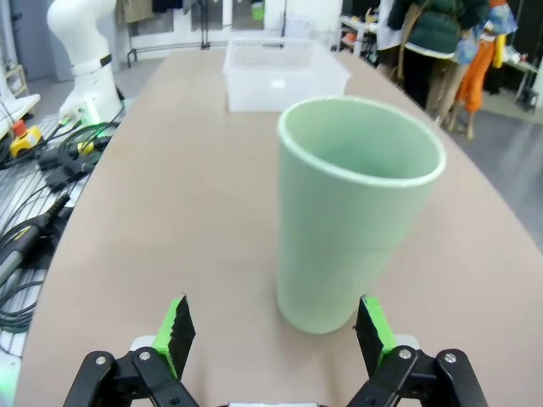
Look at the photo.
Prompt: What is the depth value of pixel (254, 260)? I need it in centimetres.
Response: 28.5 centimetres or so.

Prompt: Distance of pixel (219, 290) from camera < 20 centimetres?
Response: Nope

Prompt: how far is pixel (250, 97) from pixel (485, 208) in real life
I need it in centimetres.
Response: Just about 40.7 centimetres.

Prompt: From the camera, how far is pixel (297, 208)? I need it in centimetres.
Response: 14.8 centimetres.

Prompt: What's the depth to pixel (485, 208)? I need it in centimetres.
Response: 36.2 centimetres from the camera.

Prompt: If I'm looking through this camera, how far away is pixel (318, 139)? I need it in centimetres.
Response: It's about 18.4 centimetres away.

